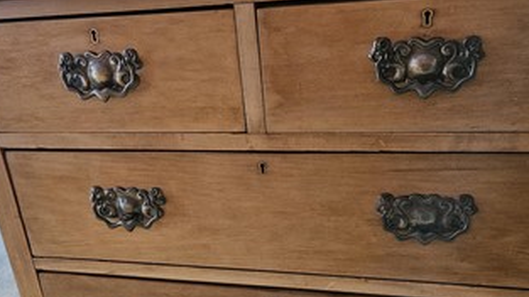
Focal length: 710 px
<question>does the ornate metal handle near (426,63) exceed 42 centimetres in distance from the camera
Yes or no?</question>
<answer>Yes</answer>
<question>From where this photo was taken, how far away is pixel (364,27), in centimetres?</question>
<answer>Around 82 centimetres.</answer>
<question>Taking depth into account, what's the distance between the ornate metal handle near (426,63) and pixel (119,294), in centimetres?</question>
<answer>Straight line: 55 centimetres.</answer>
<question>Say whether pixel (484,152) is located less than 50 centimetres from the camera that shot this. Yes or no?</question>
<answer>No</answer>
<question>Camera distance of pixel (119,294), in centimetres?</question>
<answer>I'd say 104 centimetres.</answer>
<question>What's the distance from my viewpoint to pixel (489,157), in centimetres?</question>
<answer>Roughly 84 centimetres.</answer>
